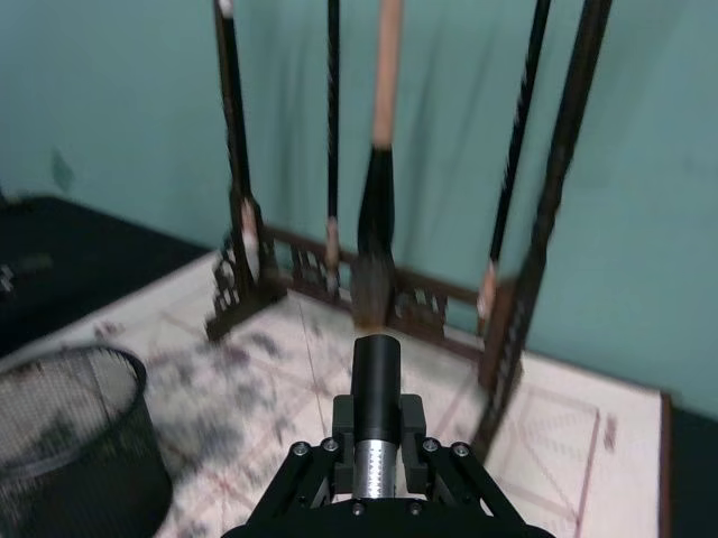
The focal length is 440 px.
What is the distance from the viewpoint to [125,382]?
260 mm

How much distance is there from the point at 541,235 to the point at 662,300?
167mm

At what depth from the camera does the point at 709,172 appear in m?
0.297

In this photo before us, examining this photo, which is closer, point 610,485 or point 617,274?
point 610,485

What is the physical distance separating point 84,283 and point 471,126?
44.9 cm

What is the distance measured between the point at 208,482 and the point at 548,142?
1.137 ft

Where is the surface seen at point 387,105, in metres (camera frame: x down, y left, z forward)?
(-0.096, -0.018, 0.259)

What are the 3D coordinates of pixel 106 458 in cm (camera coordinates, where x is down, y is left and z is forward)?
(9.4, 12.4, 21.6)

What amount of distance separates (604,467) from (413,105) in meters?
0.313

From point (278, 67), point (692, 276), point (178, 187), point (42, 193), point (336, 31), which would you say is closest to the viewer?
point (336, 31)

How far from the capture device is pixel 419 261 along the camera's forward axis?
1.447 feet

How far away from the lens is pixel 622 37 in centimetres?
29.2

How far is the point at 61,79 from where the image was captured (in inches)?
23.84

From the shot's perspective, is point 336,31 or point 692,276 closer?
point 336,31

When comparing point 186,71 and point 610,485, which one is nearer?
point 610,485

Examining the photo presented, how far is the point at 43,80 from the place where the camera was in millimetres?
625

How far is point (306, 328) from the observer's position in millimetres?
433

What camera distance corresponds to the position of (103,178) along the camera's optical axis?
65.5 cm

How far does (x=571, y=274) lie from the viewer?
1.218 ft

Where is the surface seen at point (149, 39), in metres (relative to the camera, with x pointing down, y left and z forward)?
(-0.263, 0.236, 0.501)

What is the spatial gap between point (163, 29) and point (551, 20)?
1.325 feet

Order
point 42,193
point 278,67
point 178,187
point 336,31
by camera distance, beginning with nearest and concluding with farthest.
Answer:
1. point 336,31
2. point 278,67
3. point 178,187
4. point 42,193

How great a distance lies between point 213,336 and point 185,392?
0.212 feet
